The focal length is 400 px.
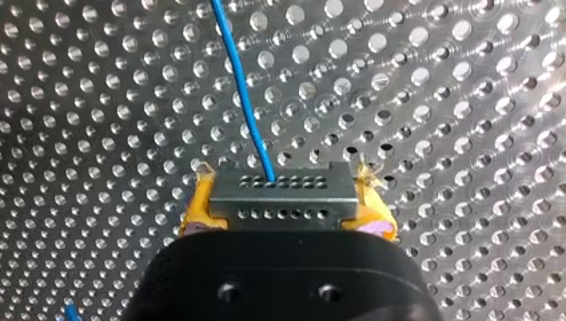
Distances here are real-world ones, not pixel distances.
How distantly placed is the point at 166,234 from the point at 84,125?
0.305ft

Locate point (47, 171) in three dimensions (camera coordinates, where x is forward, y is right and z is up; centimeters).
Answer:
(29.1, -17.1, 0.0)

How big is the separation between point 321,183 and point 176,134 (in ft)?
0.516

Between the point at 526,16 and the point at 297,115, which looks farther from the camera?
the point at 297,115

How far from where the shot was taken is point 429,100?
0.218 meters

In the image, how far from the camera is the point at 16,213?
1.042 ft

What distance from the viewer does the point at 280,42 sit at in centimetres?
22.0

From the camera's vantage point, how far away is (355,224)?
0.384 ft

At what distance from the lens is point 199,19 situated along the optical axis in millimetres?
224

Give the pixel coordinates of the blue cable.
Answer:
[242,92]

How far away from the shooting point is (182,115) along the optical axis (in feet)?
0.818

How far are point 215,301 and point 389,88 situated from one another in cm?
17.6

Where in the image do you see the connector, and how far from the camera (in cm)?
(283,190), 12.1 cm

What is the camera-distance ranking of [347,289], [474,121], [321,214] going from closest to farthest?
[347,289] → [321,214] → [474,121]

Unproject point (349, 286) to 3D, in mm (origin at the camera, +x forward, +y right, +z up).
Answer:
(75, 12, -21)

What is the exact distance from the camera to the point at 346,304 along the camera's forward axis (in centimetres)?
7.2

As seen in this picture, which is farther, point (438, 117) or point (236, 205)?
point (438, 117)

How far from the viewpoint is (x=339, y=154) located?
242mm

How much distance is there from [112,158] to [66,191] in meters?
0.054
